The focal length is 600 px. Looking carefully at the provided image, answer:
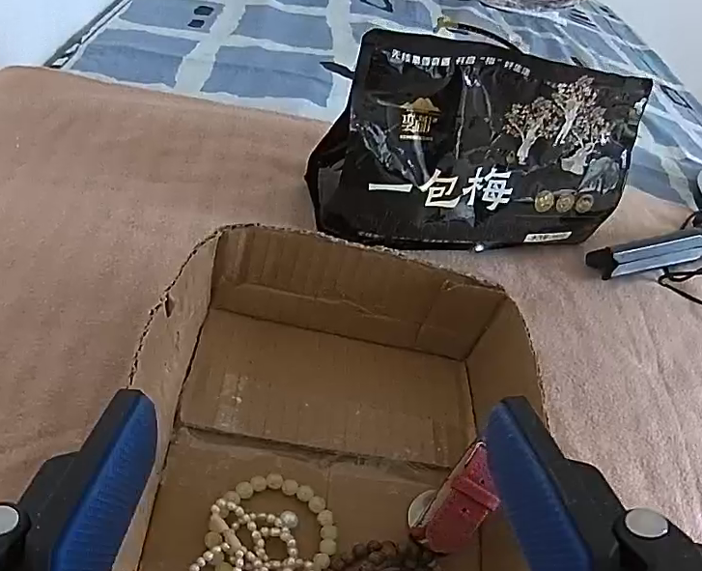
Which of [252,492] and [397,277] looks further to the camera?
[397,277]

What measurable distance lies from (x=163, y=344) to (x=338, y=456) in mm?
100

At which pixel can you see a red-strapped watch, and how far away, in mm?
[460,500], 226 mm

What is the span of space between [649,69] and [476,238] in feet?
2.92

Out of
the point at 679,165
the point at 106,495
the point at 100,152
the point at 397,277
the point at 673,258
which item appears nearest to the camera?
the point at 106,495

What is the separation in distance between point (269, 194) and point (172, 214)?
0.07 m

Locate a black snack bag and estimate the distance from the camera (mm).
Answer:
[479, 153], 385 mm

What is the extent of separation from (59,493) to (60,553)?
0.01 meters

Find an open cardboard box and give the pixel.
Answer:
(170, 356)

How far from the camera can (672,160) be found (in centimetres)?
69.6

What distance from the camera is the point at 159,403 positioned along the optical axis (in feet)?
0.83

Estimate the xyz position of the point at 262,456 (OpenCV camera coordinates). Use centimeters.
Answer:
(-4.1, 8.1, 27.3)

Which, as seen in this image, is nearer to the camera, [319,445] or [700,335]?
[319,445]

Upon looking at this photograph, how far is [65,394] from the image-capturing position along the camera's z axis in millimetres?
269

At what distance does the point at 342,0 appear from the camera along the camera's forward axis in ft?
2.67

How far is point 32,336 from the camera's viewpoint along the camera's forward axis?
285 millimetres

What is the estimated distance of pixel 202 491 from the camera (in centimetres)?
25.3

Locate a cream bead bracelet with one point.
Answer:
[305,500]

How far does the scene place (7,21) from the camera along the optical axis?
42.8cm

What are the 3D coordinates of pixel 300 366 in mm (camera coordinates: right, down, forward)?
(-26, 43, 315)

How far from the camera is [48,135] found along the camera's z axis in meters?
0.40

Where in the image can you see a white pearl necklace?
(262,554)

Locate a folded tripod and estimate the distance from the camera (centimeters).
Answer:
(663, 252), 46.4 centimeters
